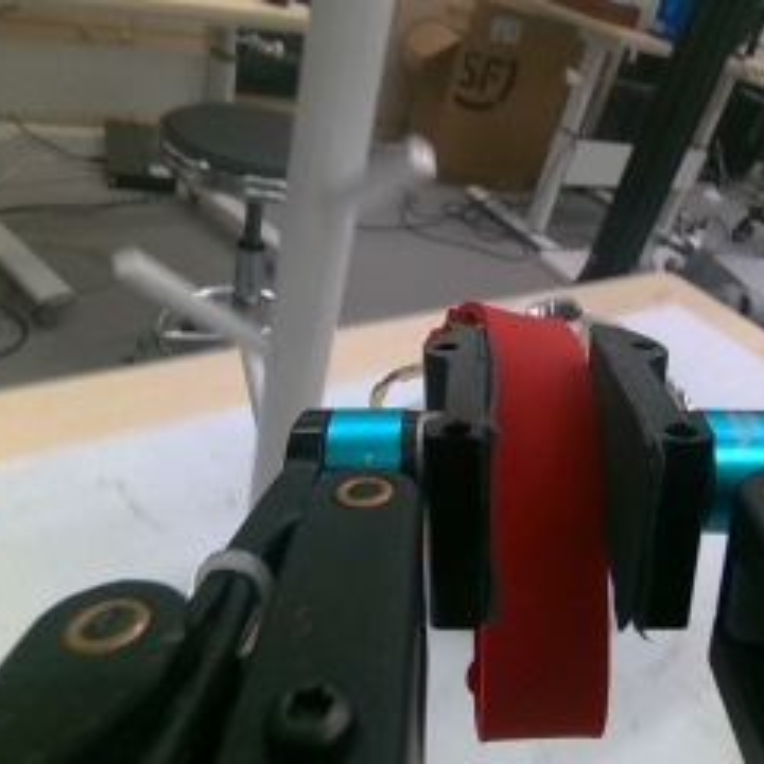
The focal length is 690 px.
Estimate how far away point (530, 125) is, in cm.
270.4
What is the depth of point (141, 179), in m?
1.948
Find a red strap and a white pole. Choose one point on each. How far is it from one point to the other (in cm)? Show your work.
Red strap: pixel (539, 647), depth ≈ 9.7 cm
White pole: pixel (310, 316), depth ≈ 21.2 cm
Difference in the image plane ≈ 8.3 cm
Depth difference = 21.2 − 9.7 = 11.5 cm
Distance = √(difference in the image plane² + depth difference²) = √(8.3² + 11.5²) = 14.2 cm
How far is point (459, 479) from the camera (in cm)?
8.2
